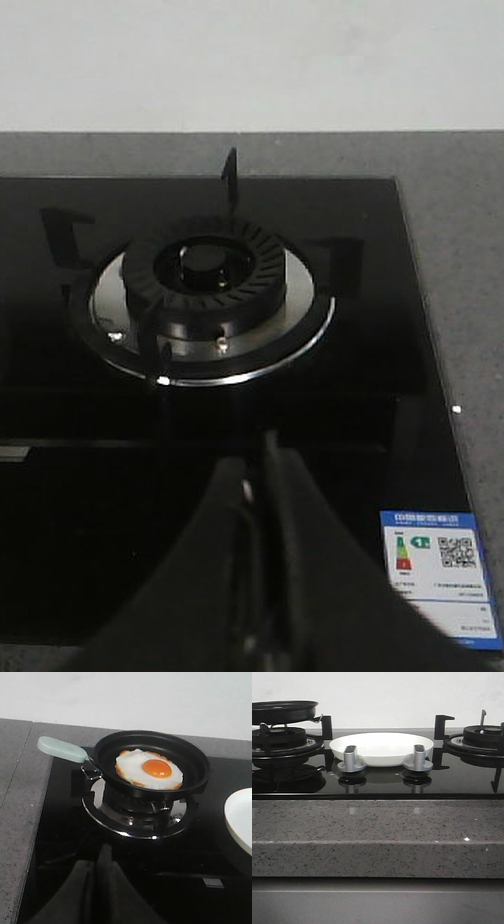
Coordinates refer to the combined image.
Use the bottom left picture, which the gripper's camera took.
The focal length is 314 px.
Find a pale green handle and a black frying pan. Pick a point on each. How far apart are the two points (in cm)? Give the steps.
Pale green handle: pixel (63, 749), depth ≈ 39.3 cm
Black frying pan: pixel (194, 765), depth ≈ 45.9 cm
Offset in the image plane ≈ 18.3 cm
Depth offset = 45.9 − 39.3 = 6.6 cm
Distance = √(offset in the image plane² + depth offset²) = √(18.3² + 6.6²) = 19.5 cm
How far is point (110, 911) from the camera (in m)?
0.09
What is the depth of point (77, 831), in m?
0.44
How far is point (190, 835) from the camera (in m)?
0.45
